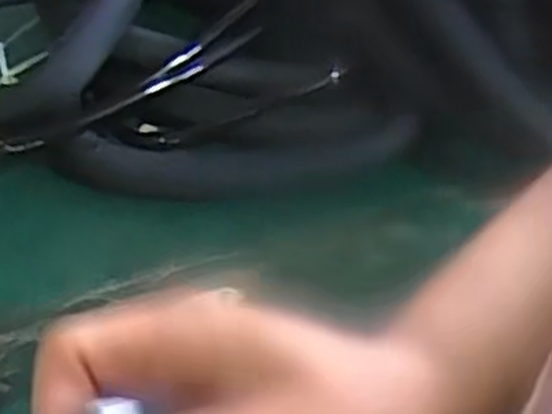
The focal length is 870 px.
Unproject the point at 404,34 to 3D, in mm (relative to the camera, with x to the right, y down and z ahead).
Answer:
(185, -247, 1234)

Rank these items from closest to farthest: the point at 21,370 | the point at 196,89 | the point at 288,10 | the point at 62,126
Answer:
the point at 21,370, the point at 62,126, the point at 196,89, the point at 288,10

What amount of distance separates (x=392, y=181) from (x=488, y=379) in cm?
66.7

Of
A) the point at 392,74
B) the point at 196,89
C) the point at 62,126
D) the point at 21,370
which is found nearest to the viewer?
the point at 21,370

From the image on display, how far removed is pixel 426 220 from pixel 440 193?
0.03 metres

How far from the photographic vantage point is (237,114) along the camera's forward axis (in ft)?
3.12

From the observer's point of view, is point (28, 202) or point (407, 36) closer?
point (28, 202)

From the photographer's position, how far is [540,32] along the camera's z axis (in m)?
1.22

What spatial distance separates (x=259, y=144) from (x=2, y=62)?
30.8cm

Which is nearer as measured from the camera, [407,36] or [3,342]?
[3,342]

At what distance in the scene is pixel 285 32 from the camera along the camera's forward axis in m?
1.17

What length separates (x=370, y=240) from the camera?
946 millimetres

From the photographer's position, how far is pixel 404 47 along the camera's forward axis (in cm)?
124.4

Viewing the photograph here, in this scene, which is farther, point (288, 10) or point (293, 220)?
point (288, 10)

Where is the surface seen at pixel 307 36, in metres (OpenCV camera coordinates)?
(0.044, -0.237, 1.193)

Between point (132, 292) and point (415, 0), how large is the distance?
0.62 meters

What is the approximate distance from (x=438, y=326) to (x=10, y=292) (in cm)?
60.4

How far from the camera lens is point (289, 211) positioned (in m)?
0.92

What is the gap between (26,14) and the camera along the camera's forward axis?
0.93 meters

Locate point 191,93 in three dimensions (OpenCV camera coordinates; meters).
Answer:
(-0.094, -0.125, 0.957)

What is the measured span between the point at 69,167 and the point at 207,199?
0.14m

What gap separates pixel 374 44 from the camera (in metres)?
1.23

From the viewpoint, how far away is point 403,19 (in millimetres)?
1213
